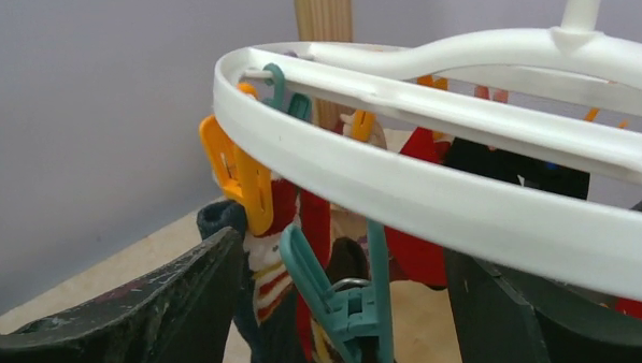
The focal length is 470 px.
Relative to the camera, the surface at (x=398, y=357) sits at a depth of 23.7 in.
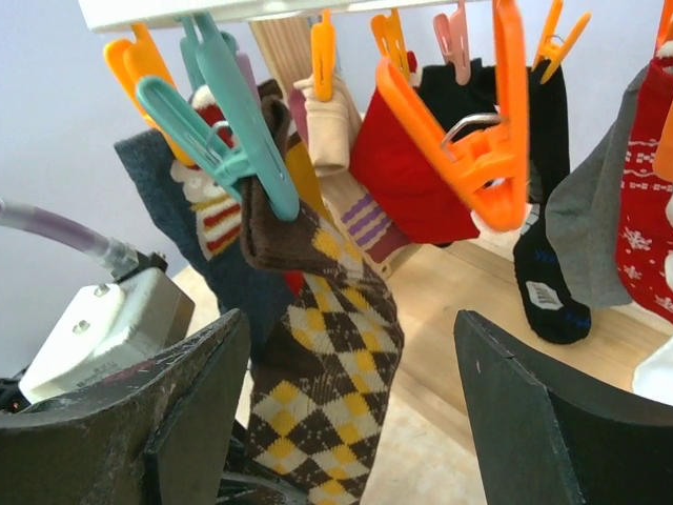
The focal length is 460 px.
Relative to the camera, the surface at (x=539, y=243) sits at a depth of 17.0 in.
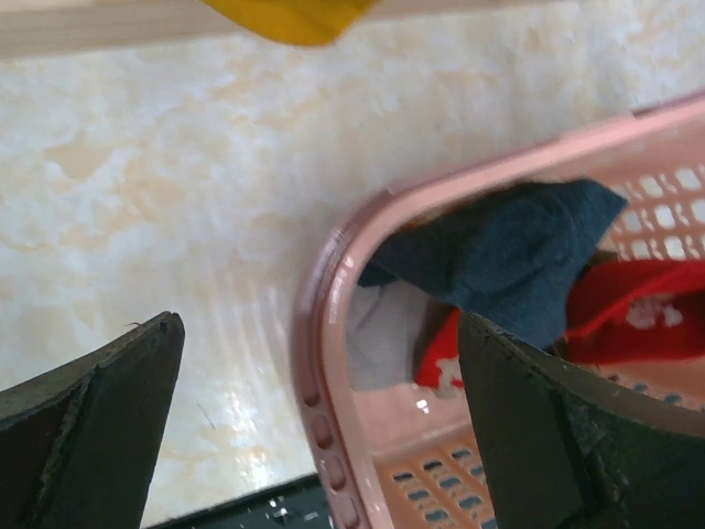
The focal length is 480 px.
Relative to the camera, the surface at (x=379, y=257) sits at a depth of 9.3 in.
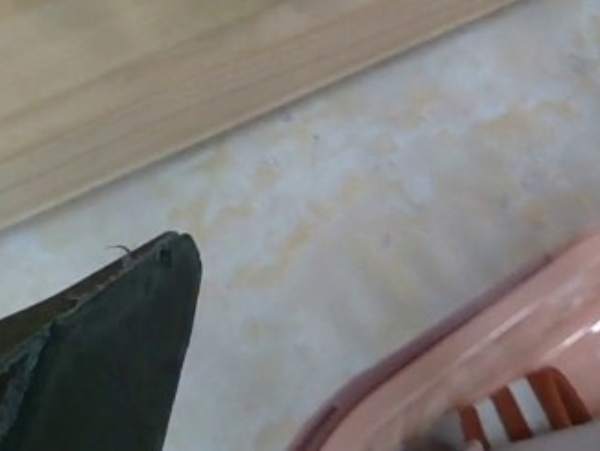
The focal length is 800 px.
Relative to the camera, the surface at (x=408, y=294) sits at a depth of 14.6 in.
